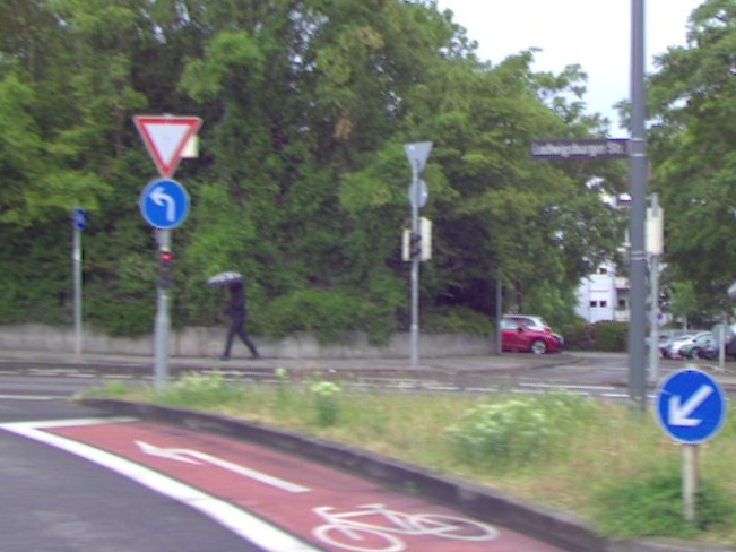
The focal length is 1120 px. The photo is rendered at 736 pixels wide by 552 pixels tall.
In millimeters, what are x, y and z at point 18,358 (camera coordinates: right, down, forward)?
(-6681, 1524, 21648)

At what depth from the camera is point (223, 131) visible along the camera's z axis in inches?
1005

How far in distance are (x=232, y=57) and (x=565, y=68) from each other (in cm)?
2797

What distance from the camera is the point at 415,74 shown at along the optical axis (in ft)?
93.8

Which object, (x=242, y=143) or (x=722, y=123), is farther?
(x=722, y=123)

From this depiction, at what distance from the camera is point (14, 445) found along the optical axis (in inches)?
375

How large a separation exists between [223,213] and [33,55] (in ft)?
21.0

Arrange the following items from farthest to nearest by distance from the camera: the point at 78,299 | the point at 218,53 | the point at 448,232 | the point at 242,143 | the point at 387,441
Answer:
1. the point at 448,232
2. the point at 242,143
3. the point at 218,53
4. the point at 78,299
5. the point at 387,441

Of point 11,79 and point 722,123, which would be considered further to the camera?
point 722,123

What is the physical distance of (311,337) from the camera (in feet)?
80.3

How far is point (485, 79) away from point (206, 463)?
19551 millimetres

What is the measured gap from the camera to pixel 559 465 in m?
7.69

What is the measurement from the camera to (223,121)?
83.6ft

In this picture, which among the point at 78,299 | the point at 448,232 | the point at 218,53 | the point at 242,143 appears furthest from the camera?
the point at 448,232

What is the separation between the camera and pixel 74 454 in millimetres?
9065

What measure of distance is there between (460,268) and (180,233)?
7491mm

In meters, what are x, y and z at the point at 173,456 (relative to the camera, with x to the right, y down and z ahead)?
(-1.57, 1.40, 9.07)

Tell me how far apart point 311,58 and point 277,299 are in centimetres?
565

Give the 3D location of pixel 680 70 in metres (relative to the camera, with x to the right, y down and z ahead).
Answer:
(8.73, -5.51, 31.23)

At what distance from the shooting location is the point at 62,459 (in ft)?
28.8

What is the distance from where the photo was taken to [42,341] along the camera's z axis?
2475 cm

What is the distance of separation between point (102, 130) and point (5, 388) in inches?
469

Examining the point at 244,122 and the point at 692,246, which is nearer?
the point at 244,122
